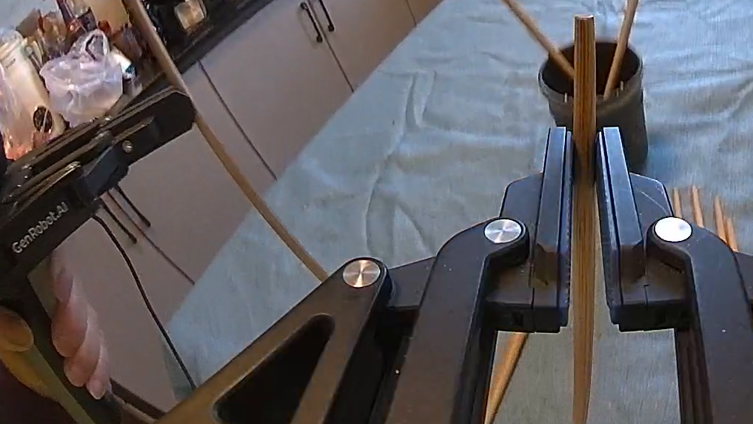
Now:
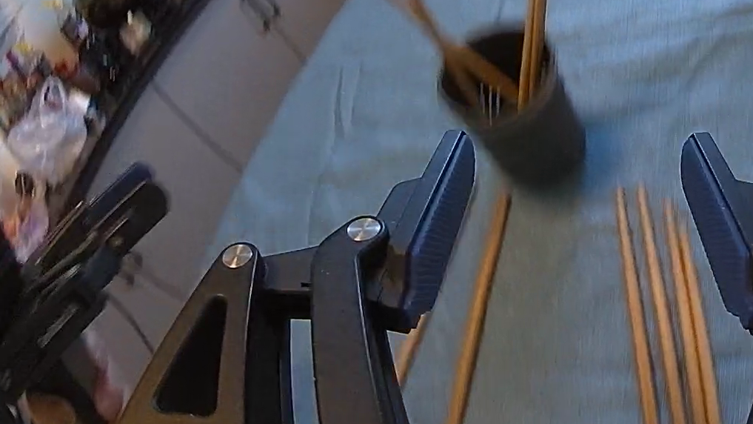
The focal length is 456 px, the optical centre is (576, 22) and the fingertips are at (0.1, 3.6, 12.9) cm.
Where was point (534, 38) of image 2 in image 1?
[622, 50]
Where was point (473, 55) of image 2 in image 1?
[565, 61]
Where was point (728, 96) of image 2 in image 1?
out of view
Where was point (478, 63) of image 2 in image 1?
[569, 67]
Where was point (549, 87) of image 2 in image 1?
[630, 94]
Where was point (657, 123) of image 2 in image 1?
[710, 139]
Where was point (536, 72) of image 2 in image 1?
[618, 81]
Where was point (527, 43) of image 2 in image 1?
[618, 52]
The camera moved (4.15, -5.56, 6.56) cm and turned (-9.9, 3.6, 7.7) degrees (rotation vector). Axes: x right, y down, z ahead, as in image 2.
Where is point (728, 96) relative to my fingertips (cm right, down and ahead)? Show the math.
Same point in image 1: out of view, so can't triangulate
Estimated depth: about 34.0 cm
Right of the camera: about 11.9 cm
Down from the camera: about 5.8 cm
Offset = (right, down, depth) - fingertips = (11.9, 5.8, 34.0) - (0.1, 3.6, 12.9) = (11.8, 2.2, 21.1) cm
Between the fingers? no
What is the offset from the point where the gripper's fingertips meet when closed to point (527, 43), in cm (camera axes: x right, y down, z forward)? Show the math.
Same point in image 1: (618, 52)
Lens distortion: small
Without the rotation = (618, 52) rotated by (9.9, -3.6, -7.7) degrees = (588, -31)
Parallax in y = -31 - 43 = -74 px
Pixels from centre = -31 - 22 = -53 px
Depth = (focal length * move down - pixels from centre * move ahead) / parallax = (456 * (-5.56) - (-53) * 6.56) / (-74) = (-2535.36 - (-347.68)) / (-74) = -2187.68 / (-74) = 29.6 cm
Right of the camera = (x - centre x) * depth / focal length = (527 - 576) * 29.6 / 456 = -3.2 cm
Down from the camera = (y - centre y) * depth / focal length = (43 - 22) * 29.6 / 456 = 1.4 cm
Offset = (right, down, depth) - fingertips = (-3.2, 1.4, 29.6) - (0.1, 3.6, 12.9) = (-3.3, -2.2, 16.7) cm
Between the fingers? no
